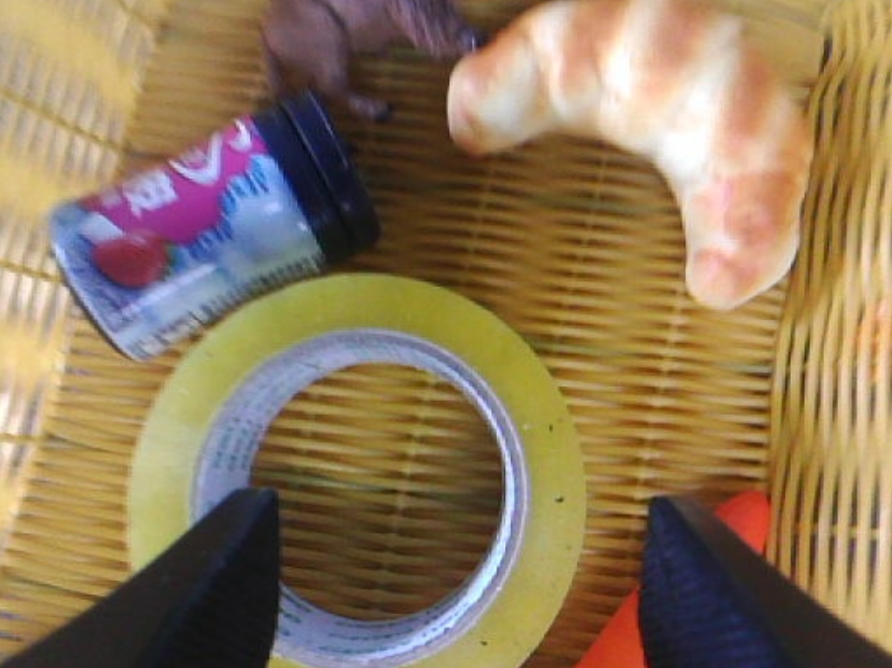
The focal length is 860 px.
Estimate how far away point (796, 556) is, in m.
0.248
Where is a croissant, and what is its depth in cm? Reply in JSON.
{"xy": [660, 97], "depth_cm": 24.4}
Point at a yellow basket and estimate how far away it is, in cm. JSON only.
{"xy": [889, 298], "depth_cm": 24.0}
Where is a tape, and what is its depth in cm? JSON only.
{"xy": [368, 497], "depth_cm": 26.1}
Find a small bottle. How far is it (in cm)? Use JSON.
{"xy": [207, 233], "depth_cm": 22.6}
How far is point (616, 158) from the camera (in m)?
0.277
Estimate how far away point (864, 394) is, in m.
0.238
